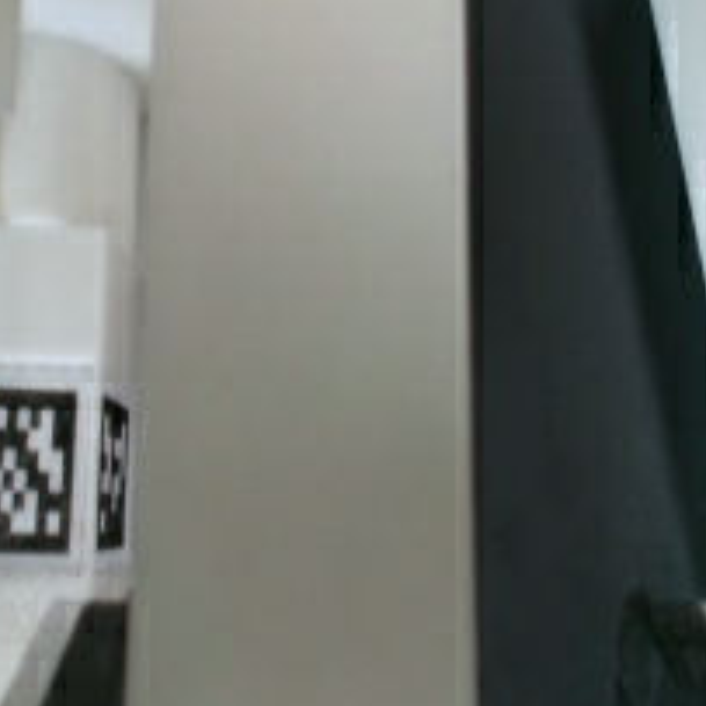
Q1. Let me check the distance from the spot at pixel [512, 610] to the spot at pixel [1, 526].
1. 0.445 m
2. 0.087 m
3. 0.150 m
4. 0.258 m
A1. 3

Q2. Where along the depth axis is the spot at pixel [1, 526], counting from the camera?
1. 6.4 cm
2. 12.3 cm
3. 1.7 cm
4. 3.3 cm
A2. 2

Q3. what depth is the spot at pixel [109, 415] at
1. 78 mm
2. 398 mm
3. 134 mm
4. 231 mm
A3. 3

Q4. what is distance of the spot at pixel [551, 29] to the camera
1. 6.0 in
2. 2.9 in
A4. 1

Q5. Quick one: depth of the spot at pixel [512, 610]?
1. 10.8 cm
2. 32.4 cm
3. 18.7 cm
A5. 3

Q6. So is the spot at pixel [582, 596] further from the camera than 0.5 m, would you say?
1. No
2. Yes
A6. 1

